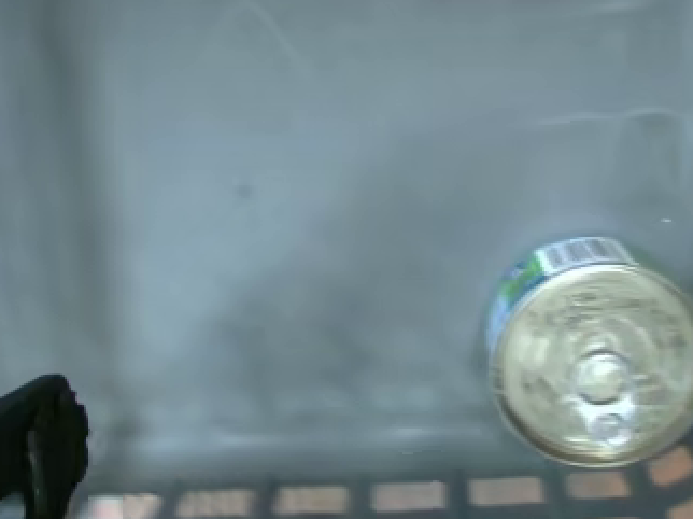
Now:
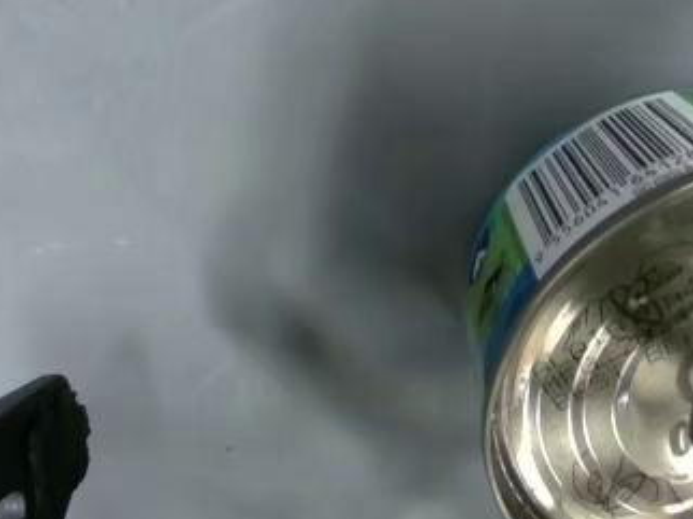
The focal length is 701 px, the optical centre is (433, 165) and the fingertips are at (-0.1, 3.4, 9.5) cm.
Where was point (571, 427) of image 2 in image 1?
[531, 347]
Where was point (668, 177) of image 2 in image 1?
[604, 261]
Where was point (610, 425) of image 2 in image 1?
[543, 353]
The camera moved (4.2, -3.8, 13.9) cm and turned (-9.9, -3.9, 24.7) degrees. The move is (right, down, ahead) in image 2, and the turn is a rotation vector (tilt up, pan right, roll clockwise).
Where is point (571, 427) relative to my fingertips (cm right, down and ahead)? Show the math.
In image 1: (531, 347)
Lens distortion: small
With the camera's turn undone = (531, 347) rotated by (9.9, 3.9, -24.7) degrees = (617, 161)
Disparity in y = 161 - 427 = -266 px
Pixels from centre = 161 - 165 = -4 px
Depth = (focal length · move down - pixels from centre · move ahead) / disparity = (701 · (-3.8) - (-4) · 13.9) / (-266) = (-2663.8 - (-55.6)) / (-266) = -2608.2 / (-266) = 9.8 cm
Right of the camera = (x - centre x) · depth / focal length = (571 - 433) · 9.8 / 701 = 1.9 cm
Down from the camera = (y - centre y) · depth / focal length = (427 - 165) · 9.8 / 701 = 3.7 cm
From the fingertips = (right, down, depth) - fingertips = (1.9, 3.7, 9.8) - (-0.1, 3.4, 9.5) = (2.0, 0.3, 0.3) cm
If I closed now, would that point be between the fingertips? maybe
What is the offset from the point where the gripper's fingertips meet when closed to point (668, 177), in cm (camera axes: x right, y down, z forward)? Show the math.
In image 1: (604, 261)
Lens distortion: small
With the camera's turn undone = (604, 261) rotated by (9.9, 3.9, -24.7) degrees = (653, 52)
Disparity in y = 52 - 177 = -125 px
Pixels from centre = 52 - 165 = -113 px
Depth = (focal length · move down - pixels from centre · move ahead) / disparity = (701 · (-3.8) - (-113) · 13.9) / (-125) = (-2663.8 - (-1570.7)) / (-125) = -1093.1 / (-125) = 8.7 cm
Right of the camera = (x - centre x) · depth / focal length = (668 - 433) · 8.7 / 701 = 2.9 cm
Down from the camera = (y - centre y) · depth / focal length = (177 - 165) · 8.7 / 701 = 0.1 cm
From the fingertips = (right, down, depth) - fingertips = (2.9, 0.1, 8.7) - (-0.1, 3.4, 9.5) = (3.0, -3.3, -0.8) cm
If I closed now, would that point be between the fingertips? no
